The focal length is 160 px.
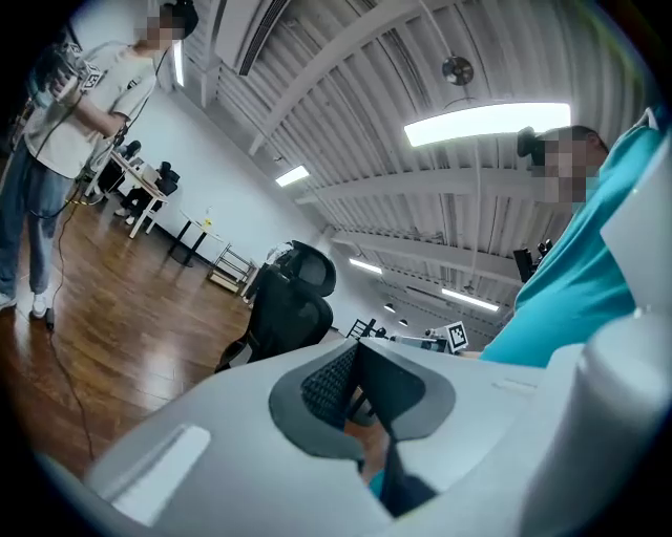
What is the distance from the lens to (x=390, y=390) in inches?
2.71

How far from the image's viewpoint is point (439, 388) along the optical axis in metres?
0.047

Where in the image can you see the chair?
(290, 309)
